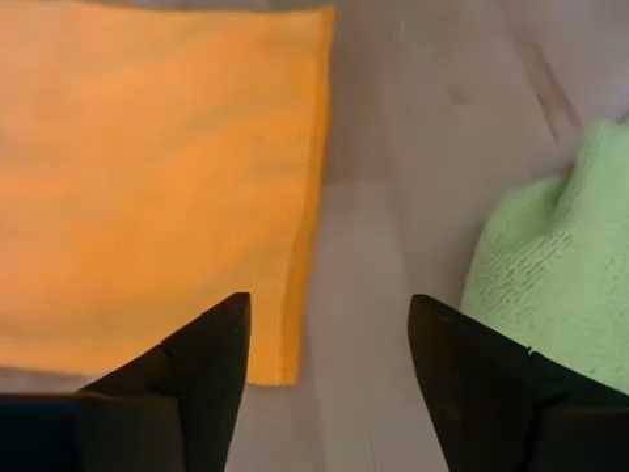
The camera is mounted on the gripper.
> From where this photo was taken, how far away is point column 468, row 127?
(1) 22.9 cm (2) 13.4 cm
(1) 22.9 cm
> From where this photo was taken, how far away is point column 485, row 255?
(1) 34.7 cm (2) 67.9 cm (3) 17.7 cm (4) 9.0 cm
(3) 17.7 cm
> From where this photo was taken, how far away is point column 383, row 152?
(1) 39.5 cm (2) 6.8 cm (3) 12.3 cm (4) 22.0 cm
(4) 22.0 cm
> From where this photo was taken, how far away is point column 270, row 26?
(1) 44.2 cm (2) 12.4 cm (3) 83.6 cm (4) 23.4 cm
(4) 23.4 cm
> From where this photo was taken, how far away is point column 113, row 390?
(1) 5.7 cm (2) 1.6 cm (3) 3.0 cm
(1) 5.7 cm
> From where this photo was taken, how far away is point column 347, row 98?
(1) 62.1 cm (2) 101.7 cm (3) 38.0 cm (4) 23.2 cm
(4) 23.2 cm
